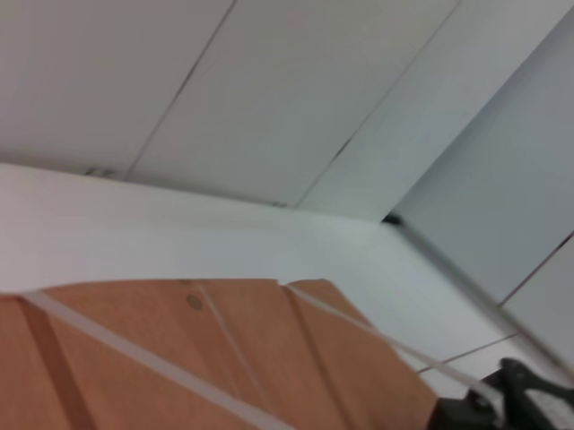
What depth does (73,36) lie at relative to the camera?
0.47m

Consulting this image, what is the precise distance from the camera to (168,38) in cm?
52.2

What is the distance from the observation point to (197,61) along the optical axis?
558mm

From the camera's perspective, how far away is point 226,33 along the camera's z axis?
0.55 m

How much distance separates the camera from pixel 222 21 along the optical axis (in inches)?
21.27

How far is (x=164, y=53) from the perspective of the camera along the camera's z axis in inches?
20.93

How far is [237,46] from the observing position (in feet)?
1.86
